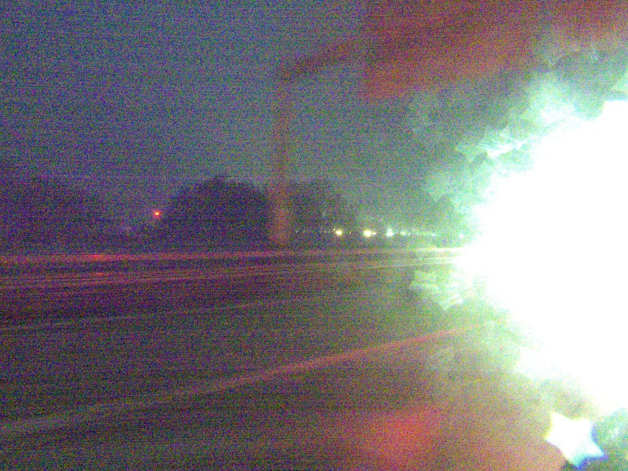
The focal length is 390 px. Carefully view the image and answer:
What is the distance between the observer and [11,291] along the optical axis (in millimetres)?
8263

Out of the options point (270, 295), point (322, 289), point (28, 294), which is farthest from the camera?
point (322, 289)

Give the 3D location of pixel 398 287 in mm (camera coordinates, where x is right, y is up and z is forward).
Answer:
(2612, -1546, 12306)

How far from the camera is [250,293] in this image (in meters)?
10.8

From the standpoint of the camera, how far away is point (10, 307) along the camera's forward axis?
25.3 feet

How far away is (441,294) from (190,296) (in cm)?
674

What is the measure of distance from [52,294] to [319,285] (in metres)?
7.27

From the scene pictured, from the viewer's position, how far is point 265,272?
38.1 feet

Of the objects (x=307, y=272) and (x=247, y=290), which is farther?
(x=307, y=272)

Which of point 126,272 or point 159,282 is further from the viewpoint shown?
point 159,282

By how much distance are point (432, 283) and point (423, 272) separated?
2.87m

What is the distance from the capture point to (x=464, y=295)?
420 inches

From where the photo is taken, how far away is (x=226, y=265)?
1083 centimetres

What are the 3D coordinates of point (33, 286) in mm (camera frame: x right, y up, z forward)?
(-6061, -1065, 8139)

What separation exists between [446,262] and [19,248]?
54.3ft

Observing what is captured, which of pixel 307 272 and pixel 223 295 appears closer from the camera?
pixel 223 295

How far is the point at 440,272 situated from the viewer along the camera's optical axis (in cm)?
1700

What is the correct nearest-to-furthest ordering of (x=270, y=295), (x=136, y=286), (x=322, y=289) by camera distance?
(x=136, y=286) → (x=270, y=295) → (x=322, y=289)

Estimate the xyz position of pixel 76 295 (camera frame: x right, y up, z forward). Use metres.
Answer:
(-5.55, -1.35, 8.87)

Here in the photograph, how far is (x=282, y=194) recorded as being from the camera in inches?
526

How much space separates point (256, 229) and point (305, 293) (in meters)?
2.93

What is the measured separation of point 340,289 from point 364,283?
1.09 meters

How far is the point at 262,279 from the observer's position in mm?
11809
